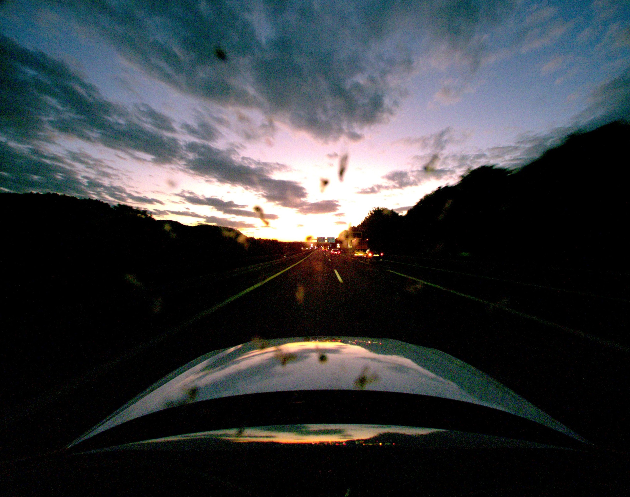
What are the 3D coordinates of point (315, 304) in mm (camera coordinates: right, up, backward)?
(-111, -1601, -6625)

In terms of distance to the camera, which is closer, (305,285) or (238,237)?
(305,285)

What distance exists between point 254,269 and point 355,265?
464 inches

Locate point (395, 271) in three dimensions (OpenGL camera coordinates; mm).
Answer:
(4932, -1568, -15353)

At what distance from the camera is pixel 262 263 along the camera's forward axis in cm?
1508

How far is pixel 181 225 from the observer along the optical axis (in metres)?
9.64

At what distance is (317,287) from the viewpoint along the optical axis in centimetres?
944

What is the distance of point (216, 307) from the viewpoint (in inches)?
249

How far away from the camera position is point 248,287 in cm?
993

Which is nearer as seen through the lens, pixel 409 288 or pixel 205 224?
pixel 409 288

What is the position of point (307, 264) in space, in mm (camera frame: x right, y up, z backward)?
(-1187, -1733, -23656)

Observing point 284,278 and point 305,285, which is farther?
point 284,278

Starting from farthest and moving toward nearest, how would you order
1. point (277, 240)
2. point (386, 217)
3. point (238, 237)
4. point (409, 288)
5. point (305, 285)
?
point (386, 217) > point (277, 240) > point (238, 237) > point (305, 285) > point (409, 288)

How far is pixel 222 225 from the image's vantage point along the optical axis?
38.0ft

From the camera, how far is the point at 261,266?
14.3 meters

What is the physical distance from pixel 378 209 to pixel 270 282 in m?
70.9

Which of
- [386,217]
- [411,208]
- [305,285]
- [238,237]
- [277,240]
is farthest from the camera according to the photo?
[386,217]

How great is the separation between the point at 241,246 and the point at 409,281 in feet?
31.3

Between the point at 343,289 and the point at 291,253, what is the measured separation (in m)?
19.4

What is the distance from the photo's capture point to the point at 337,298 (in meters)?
7.24

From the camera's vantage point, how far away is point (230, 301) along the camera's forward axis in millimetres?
6828

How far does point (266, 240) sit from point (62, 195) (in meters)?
102

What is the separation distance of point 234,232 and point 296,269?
24.5 ft
